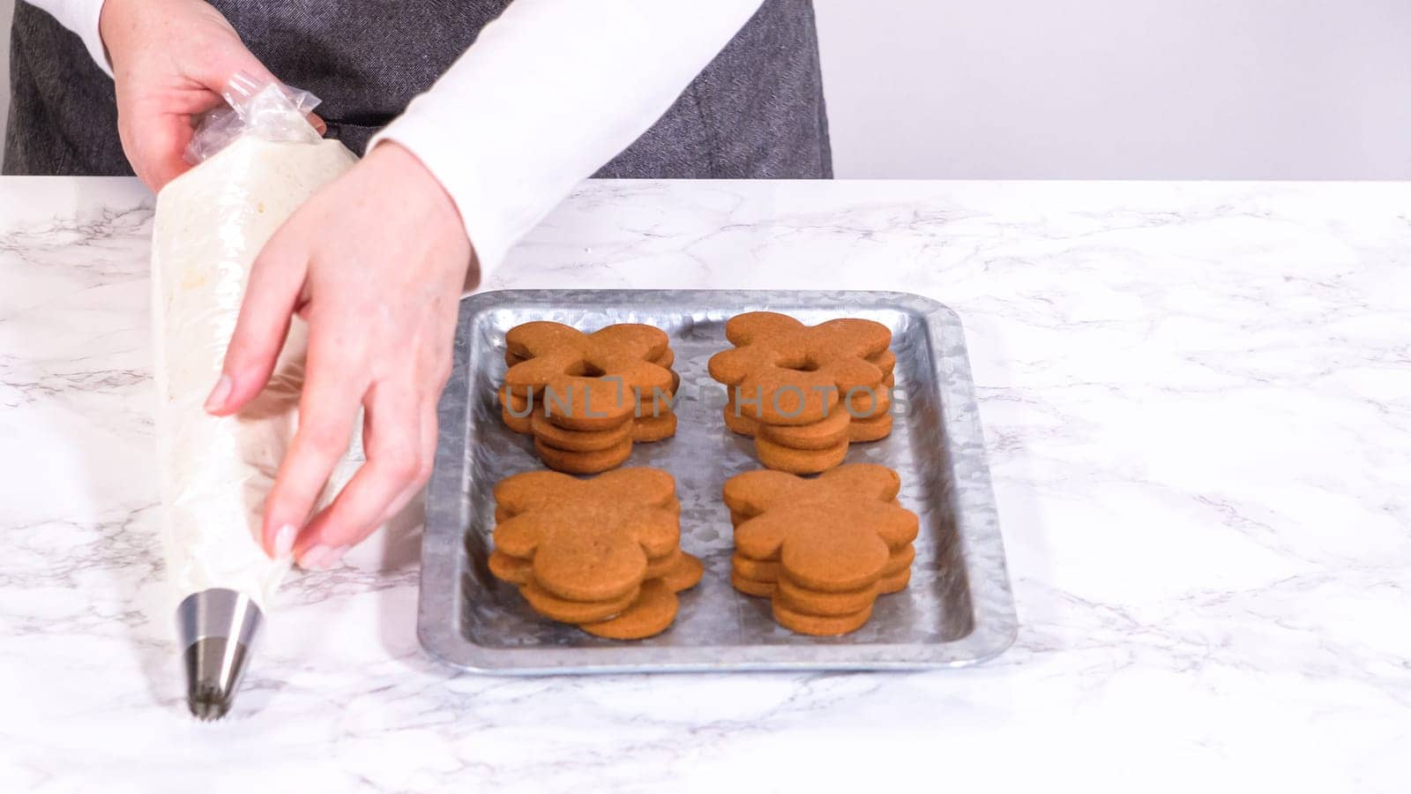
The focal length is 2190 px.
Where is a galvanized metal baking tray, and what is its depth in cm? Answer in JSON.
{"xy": [702, 464], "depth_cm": 100.0}
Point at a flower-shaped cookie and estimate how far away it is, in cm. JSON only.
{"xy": [801, 366], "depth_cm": 103.0}
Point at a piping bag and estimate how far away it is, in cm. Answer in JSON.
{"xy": [192, 356], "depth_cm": 90.7}
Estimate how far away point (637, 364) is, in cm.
101.1
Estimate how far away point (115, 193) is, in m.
1.190
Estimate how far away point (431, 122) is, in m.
0.898
